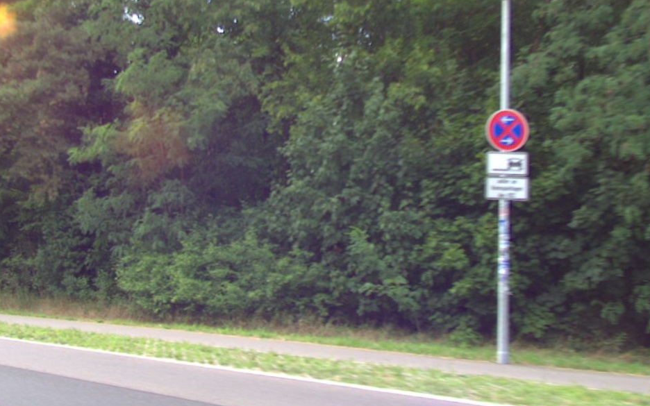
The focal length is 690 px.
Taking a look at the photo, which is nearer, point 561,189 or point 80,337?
point 80,337

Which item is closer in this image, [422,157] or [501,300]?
[501,300]

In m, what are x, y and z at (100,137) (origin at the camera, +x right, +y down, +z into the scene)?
(-5.50, -1.58, 16.50)

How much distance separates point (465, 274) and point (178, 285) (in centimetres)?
644

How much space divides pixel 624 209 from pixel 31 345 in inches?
397

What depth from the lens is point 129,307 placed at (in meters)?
17.4

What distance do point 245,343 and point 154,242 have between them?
6158 millimetres

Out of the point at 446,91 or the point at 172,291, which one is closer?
the point at 446,91

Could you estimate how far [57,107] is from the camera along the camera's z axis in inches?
797

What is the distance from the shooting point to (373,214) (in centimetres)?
1448

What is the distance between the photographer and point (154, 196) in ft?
55.7

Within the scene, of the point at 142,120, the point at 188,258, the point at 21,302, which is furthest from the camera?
the point at 21,302

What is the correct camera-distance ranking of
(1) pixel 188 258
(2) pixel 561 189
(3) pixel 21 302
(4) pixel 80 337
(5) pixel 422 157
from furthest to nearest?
(3) pixel 21 302
(1) pixel 188 258
(5) pixel 422 157
(2) pixel 561 189
(4) pixel 80 337

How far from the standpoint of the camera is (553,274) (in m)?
13.8

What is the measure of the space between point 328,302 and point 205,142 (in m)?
4.73

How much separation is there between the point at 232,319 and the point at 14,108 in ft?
28.2

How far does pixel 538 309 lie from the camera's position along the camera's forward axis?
43.9 feet

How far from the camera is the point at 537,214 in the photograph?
527 inches

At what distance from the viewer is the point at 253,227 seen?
16729 mm

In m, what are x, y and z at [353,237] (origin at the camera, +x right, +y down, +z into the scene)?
(0.57, 0.74, 15.17)

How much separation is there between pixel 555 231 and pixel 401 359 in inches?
190

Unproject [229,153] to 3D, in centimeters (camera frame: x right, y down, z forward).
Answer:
(-266, -135, 1918)

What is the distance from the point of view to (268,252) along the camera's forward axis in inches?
590
